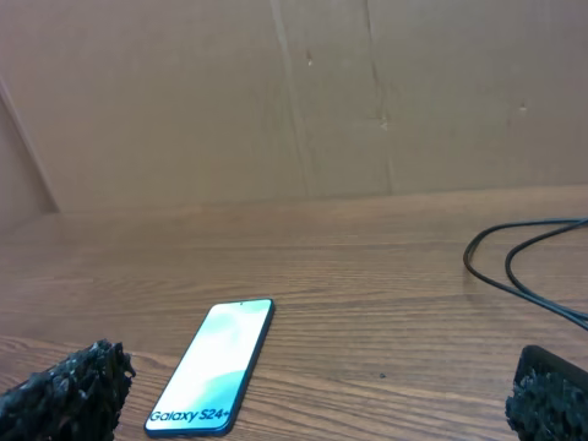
Operator: Robot, how far are your fingertips from the phone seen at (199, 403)? Round it. Tell me briefly.
Robot: 28cm in a straight line.
